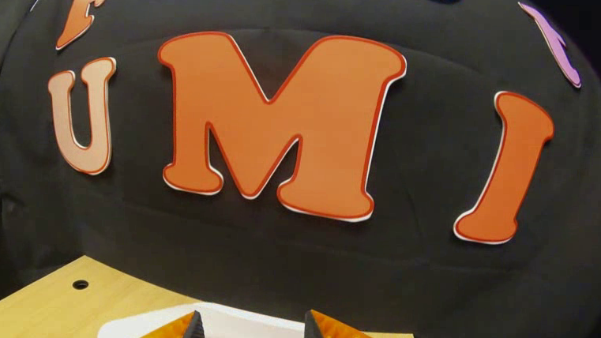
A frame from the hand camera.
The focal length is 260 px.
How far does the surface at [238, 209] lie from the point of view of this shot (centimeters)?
Approximately 40.2 cm.

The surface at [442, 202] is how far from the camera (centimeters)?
Roughly 34.7 cm.

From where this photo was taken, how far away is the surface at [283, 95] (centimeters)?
That's 32.9 cm.

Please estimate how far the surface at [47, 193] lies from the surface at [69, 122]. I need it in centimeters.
Roughly 32.7 cm.

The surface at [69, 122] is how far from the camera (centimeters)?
Its depth is about 39.0 cm.

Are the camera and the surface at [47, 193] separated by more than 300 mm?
Yes.

